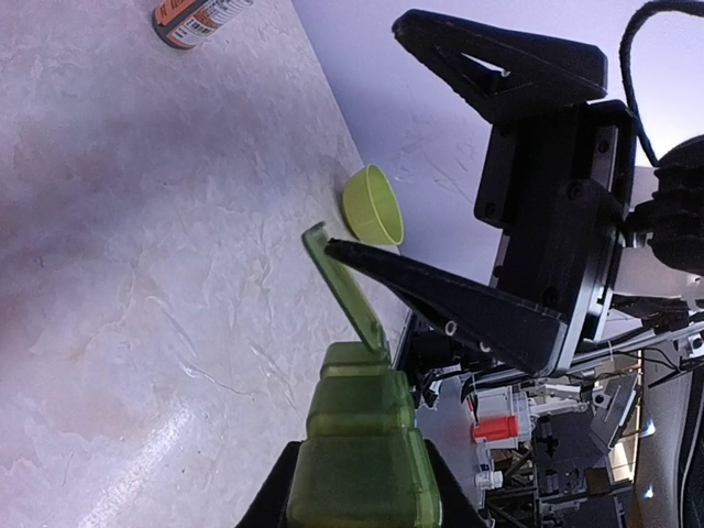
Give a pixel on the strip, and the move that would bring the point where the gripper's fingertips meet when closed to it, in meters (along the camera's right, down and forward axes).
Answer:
(348, 293), offset (-0.003, -0.042, 0.030)

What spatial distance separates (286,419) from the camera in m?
0.287

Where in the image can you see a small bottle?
[199, 14]

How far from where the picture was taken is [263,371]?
0.281m

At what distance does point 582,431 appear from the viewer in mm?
3382

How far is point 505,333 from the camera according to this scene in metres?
0.116

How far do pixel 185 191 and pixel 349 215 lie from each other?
0.839ft

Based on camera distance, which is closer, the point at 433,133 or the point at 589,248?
the point at 589,248

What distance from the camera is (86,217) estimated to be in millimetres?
177

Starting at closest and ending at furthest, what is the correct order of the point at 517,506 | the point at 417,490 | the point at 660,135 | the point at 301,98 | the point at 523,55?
1. the point at 417,490
2. the point at 523,55
3. the point at 301,98
4. the point at 660,135
5. the point at 517,506

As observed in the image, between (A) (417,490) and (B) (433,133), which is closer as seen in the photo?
(A) (417,490)

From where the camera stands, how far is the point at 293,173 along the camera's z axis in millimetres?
409

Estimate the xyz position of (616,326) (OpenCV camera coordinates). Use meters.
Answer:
(0.584, 0.136, 0.720)

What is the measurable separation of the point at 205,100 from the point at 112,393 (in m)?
0.246

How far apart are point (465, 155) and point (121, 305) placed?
0.620 m

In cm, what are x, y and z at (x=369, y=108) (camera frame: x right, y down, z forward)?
(2.8, -28.5, 67.1)

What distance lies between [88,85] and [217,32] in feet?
0.643

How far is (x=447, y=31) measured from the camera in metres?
0.112

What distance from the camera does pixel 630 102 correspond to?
0.414 feet
